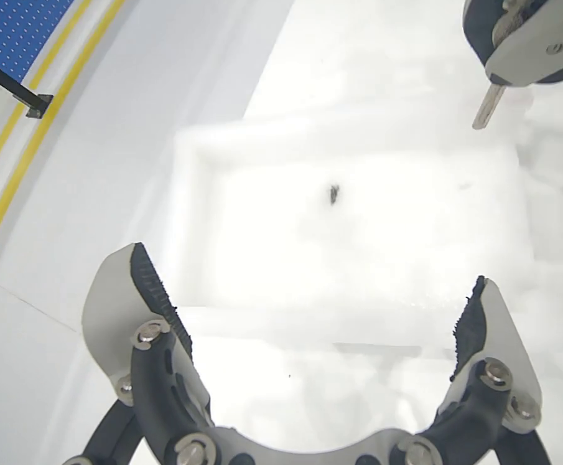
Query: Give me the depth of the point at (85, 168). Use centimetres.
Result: Depth: 137.3 centimeters.
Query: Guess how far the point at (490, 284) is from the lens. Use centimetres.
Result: It's about 10.3 centimeters away.
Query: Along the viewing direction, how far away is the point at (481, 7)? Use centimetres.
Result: Around 11.6 centimeters.
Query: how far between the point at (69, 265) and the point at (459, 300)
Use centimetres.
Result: I get 140.7 centimeters.
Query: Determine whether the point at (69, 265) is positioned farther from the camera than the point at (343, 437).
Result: Yes.
